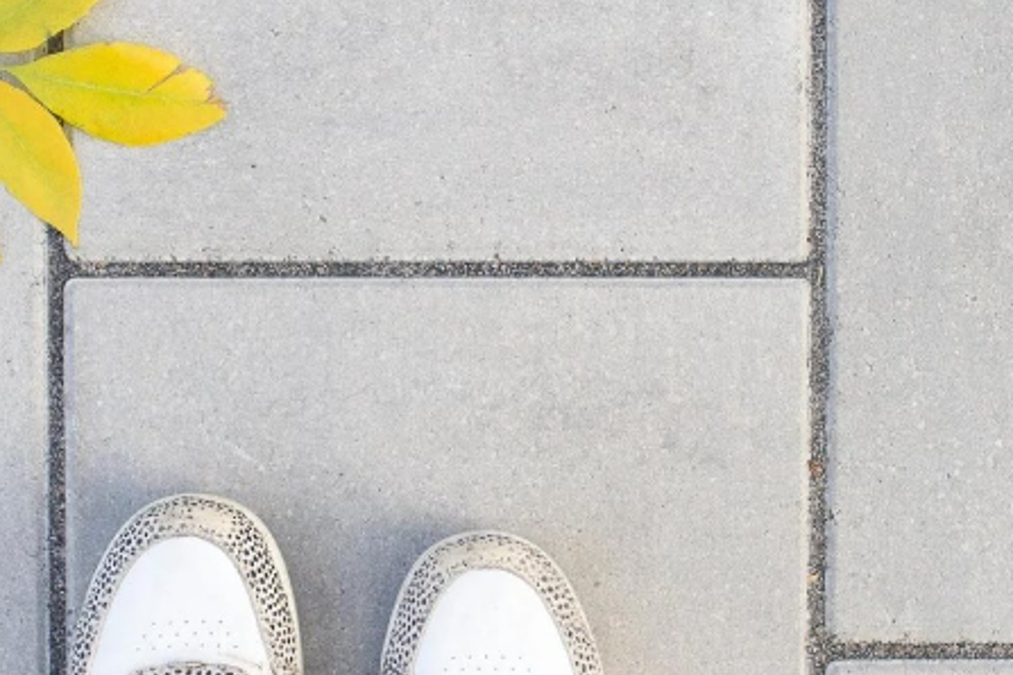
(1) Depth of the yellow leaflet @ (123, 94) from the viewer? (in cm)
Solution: It's roughly 82.5 cm from the lens.
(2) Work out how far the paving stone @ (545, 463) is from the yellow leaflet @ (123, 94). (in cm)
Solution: It comes to 24.5 cm.
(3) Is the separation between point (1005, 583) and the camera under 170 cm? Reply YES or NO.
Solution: YES
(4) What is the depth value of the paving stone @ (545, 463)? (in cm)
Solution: Approximately 83.2 cm.
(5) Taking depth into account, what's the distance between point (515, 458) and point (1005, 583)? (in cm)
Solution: 22.4 cm
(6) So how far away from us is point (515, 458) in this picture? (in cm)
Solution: Roughly 83.2 cm.
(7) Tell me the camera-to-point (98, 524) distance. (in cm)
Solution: It's roughly 83.9 cm from the lens.
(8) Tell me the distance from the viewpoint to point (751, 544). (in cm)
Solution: Roughly 83.4 cm.
